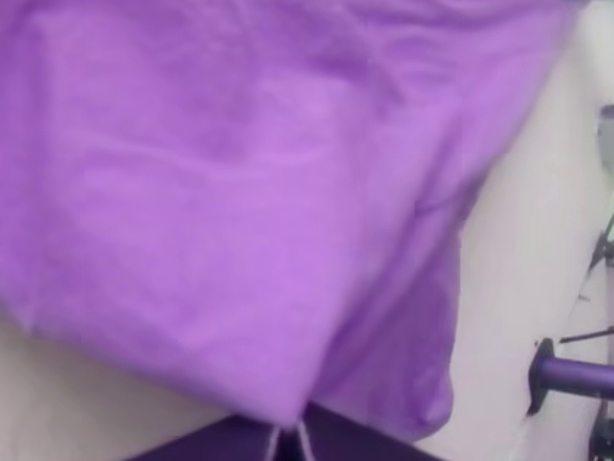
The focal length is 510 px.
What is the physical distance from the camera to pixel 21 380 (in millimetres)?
120

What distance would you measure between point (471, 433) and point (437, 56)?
0.23 metres

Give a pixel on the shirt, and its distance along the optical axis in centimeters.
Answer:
(158,120), 15.1 centimeters

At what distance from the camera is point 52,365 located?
127 mm

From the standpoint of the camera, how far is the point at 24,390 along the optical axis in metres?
0.12

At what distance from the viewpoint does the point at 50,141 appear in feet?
0.42

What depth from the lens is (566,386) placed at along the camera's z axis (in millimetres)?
358

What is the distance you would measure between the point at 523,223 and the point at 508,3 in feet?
0.53

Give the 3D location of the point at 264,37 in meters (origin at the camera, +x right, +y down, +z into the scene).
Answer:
(-0.015, -0.074, 0.185)

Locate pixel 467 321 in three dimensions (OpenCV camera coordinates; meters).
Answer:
(0.095, 0.052, 0.288)

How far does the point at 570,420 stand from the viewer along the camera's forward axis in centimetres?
48.4

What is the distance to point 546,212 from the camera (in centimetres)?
38.8

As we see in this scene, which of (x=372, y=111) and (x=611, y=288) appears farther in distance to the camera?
(x=611, y=288)

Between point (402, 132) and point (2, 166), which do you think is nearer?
point (2, 166)

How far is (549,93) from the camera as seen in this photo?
0.40 m

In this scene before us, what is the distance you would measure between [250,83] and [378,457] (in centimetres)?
14.4

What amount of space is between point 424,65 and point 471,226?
0.326 ft

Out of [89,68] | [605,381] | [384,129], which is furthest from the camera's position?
[605,381]
